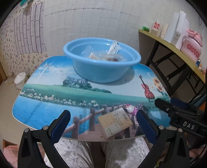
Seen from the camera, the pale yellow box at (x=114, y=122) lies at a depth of 5.7 inches.
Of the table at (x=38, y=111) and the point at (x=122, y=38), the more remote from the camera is the point at (x=122, y=38).
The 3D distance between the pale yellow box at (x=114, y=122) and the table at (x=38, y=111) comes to 7.5 inches.
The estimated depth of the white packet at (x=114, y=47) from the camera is 11.0 inches.
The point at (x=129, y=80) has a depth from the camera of 11.3 inches.
